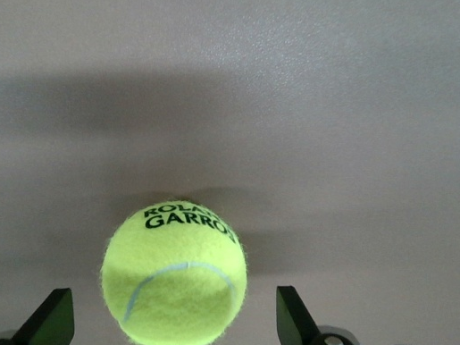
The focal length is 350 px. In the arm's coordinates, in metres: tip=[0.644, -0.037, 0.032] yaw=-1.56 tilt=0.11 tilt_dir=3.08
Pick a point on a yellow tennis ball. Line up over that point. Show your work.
Yellow tennis ball: at (175, 276)
Spot straight below the gripper: (174, 293)
Gap right in the image ≈ 0.001 m
Gap up in the image ≈ 0.021 m
Image right, in the arm's axes = (cos(yaw), sin(yaw)) = (cos(-1.56), sin(-1.56)) = (0.011, -1.000)
Image up, in the arm's axes = (-sin(yaw), cos(yaw)) = (1.000, 0.011)
Move = gap right * image right + gap up * image up = 0.001 * (0.011, -1.000) + 0.021 * (1.000, 0.011) = (0.021, -0.001) m
Goal = tip + move = (0.644, -0.037) + (0.021, -0.001) = (0.665, -0.038) m
Distance to move = sqrt(0.021^2 + (-0.001)^2) = 0.021 m
Lined up to begin with (within 0.02 m)? 0.021 >= 0.02, so no
